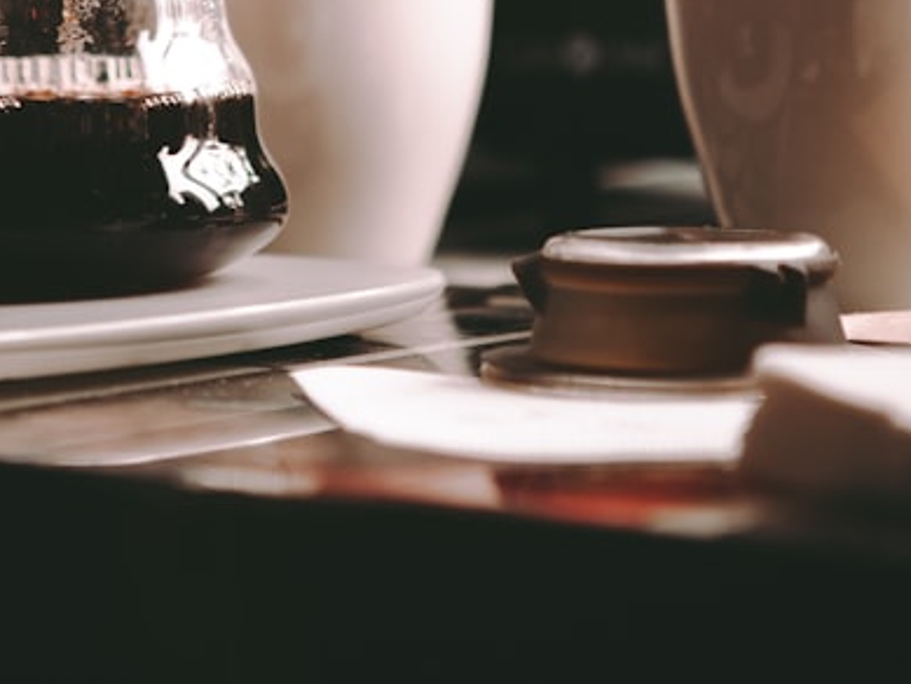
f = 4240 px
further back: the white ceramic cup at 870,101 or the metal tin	white ceramic cup
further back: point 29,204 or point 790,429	point 29,204
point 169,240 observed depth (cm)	94
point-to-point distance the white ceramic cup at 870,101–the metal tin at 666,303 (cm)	17
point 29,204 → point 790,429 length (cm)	22
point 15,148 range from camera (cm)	94
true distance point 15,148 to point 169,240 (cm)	4
